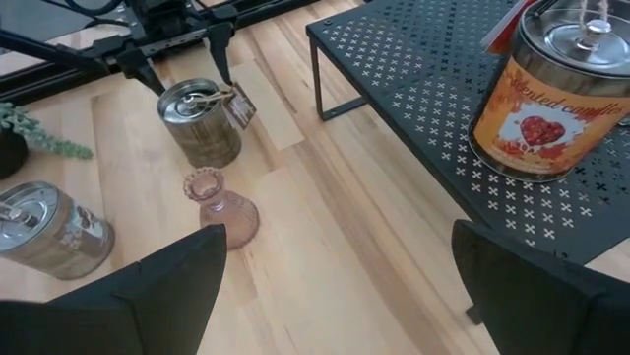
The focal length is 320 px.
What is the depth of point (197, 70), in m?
0.541
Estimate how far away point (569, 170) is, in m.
0.217
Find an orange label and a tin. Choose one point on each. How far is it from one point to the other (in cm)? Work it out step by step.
Orange label: pixel (543, 123), depth ≈ 18.4 cm
Tin: pixel (55, 238), depth ≈ 30.4 cm
Offset in the image plane ≈ 39.2 cm
Depth offset = 30.4 - 18.4 = 12.0 cm
Total distance = √(offset in the image plane² + depth offset²) = √(39.2² + 12.0²) = 41.0 cm
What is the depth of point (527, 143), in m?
0.199
